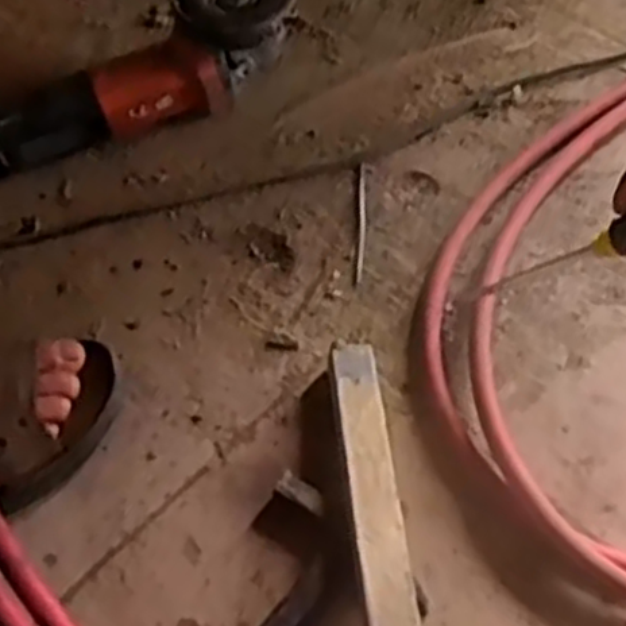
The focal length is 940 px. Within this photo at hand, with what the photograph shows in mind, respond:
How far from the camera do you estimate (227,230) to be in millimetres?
732

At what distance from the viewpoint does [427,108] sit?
2.582 ft

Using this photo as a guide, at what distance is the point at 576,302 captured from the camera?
2.203 ft

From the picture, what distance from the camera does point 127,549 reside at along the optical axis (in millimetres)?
597

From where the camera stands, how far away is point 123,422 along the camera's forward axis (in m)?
0.644

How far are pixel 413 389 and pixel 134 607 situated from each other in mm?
226

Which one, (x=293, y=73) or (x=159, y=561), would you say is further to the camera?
(x=293, y=73)

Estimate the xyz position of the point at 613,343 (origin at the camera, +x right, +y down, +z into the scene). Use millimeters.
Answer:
(212, 22, 653)

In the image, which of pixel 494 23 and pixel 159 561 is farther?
pixel 494 23

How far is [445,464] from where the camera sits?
0.609 meters

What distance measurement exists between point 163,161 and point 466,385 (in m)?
0.316

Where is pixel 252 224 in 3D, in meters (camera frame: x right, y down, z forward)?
(-0.047, -0.069, 0.732)

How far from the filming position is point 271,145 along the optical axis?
77.6 cm

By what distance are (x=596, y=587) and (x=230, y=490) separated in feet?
0.776

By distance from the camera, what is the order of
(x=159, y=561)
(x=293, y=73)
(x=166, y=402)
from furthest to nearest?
(x=293, y=73)
(x=166, y=402)
(x=159, y=561)

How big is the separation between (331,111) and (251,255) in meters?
0.161

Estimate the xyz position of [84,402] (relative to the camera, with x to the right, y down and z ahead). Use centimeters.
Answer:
(-15.1, 5.9, 63.1)

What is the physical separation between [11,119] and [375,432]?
0.378m

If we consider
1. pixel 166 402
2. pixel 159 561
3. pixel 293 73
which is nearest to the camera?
pixel 159 561

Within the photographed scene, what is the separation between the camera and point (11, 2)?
901 millimetres

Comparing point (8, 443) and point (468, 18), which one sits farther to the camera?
point (468, 18)

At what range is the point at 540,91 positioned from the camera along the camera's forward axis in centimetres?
78.7

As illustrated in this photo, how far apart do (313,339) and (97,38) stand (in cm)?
38.3
